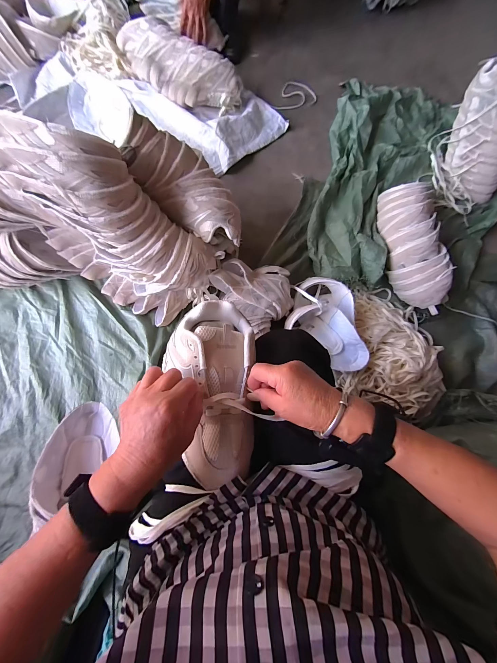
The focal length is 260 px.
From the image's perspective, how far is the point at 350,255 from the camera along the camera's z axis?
2.621ft

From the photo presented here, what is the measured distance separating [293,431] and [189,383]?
0.162m

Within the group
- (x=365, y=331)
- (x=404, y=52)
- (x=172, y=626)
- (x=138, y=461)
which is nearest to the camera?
(x=172, y=626)

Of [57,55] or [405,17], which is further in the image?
[405,17]

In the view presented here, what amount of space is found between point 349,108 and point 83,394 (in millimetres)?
1398

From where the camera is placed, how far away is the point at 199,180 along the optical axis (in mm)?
595

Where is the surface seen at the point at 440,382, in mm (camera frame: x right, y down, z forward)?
(530, 140, 704)

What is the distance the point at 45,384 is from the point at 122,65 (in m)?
1.241

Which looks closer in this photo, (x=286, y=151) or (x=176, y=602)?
(x=176, y=602)

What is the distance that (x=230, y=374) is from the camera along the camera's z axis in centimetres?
33.8

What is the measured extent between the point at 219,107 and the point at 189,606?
137.3 cm

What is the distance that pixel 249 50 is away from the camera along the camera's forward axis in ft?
3.674

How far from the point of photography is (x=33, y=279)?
0.724 m

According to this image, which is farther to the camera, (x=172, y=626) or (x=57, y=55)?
(x=57, y=55)

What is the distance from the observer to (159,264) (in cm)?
57.5

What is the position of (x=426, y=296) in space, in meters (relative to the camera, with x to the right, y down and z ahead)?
(0.543, -0.106, 0.777)

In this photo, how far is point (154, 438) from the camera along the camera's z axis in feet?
0.846

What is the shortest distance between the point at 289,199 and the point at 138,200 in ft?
1.947

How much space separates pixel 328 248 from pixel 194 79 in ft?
2.581

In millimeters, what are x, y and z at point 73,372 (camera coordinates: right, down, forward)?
(-502, 117, 730)

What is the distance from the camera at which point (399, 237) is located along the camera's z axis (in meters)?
0.783

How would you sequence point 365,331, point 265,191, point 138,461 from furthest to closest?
1. point 265,191
2. point 365,331
3. point 138,461

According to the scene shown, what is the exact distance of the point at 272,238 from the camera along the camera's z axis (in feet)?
2.904
